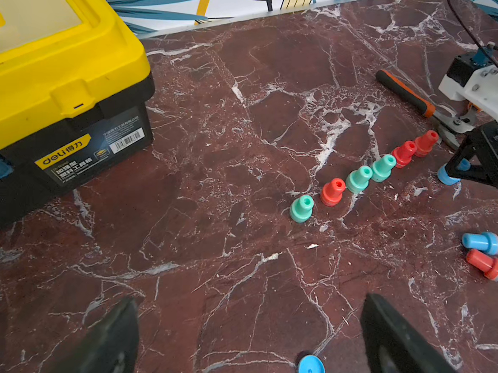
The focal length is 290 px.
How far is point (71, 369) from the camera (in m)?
0.064
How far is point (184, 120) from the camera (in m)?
0.427
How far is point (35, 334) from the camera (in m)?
0.280
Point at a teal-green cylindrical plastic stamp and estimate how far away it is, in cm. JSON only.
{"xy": [360, 176], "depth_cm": 37.3}
